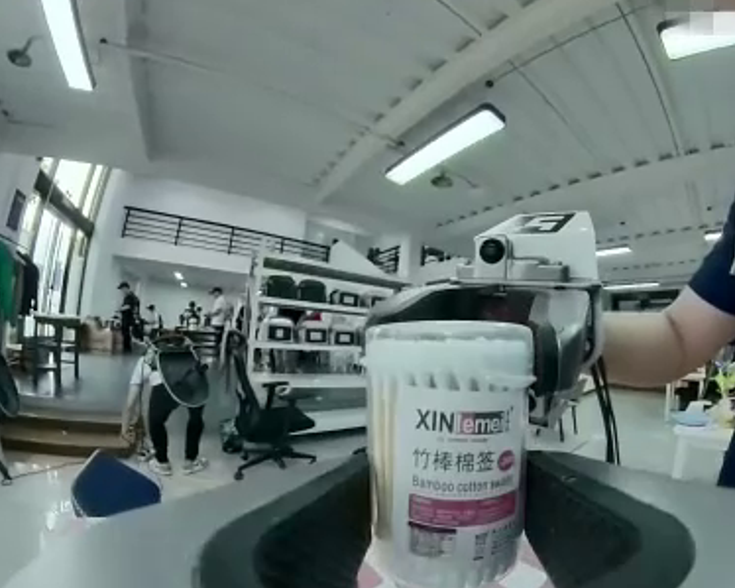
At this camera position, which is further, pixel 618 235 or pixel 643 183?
pixel 618 235

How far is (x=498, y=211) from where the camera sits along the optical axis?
3656mm

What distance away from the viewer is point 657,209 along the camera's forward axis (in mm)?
2524

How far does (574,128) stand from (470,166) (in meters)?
1.110

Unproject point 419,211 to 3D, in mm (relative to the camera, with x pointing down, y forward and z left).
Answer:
(-1202, 4179, -716)

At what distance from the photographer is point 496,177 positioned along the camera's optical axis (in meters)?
2.933

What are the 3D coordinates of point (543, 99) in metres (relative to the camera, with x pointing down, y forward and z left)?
(-1.474, 1.705, -1.189)

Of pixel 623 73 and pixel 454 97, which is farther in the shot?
pixel 454 97

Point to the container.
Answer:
(443, 459)

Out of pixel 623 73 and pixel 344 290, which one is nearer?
pixel 623 73

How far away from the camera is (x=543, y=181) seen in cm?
276.6

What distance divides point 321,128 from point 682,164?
133.83 inches

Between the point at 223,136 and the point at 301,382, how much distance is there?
256.7 cm

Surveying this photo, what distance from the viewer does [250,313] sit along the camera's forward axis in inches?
116.15

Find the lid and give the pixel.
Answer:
(447, 343)

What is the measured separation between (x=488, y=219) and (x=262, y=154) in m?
2.920

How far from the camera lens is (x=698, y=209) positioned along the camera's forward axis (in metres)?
2.163

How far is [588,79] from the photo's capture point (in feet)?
4.559

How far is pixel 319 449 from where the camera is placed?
9.507ft
